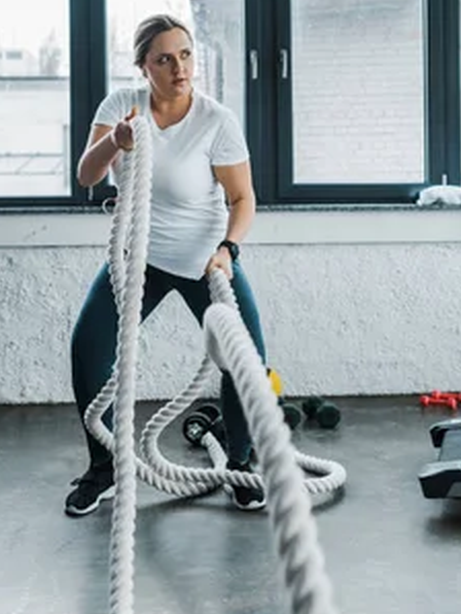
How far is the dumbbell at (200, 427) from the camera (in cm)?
355.5
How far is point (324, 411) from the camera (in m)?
3.76
